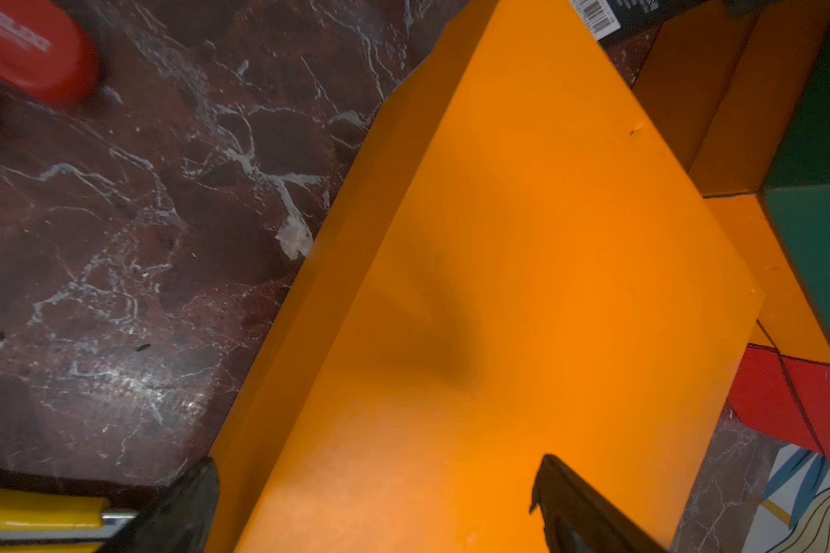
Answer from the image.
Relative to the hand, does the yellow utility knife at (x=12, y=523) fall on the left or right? Hmm, left.
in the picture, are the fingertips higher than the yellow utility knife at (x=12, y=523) Yes.
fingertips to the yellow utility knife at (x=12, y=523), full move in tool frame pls Move 17.1 cm to the left, 7.3 cm down and 2.6 cm forward.
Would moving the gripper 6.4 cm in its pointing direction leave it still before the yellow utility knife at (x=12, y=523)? no
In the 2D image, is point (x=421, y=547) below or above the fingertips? In the 2D image, point (x=421, y=547) is below the fingertips.
